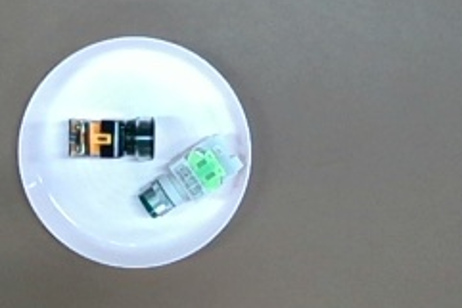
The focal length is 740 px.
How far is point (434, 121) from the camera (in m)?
0.600
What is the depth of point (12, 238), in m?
0.611
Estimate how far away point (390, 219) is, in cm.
60.9
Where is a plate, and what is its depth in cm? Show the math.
Location: (123, 77)
Endpoints: (18, 152), (250, 152)
Size in the image = 250 - 18 = 232 px
Real size ≈ 18.3 cm
Distance from the camera = focal length * real size / size in the image = 740 * 18.3 / 232 = 58.4 cm
